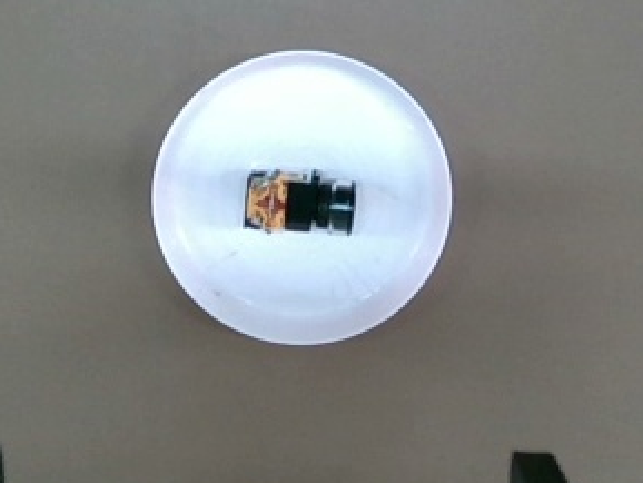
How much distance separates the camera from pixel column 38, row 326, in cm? approx. 56.7 cm
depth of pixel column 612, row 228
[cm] approx. 56.5 cm
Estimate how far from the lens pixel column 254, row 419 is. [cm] approx. 58.9 cm
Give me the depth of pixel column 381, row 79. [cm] approx. 52.3 cm
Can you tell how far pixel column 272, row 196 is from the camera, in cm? approx. 52.6 cm
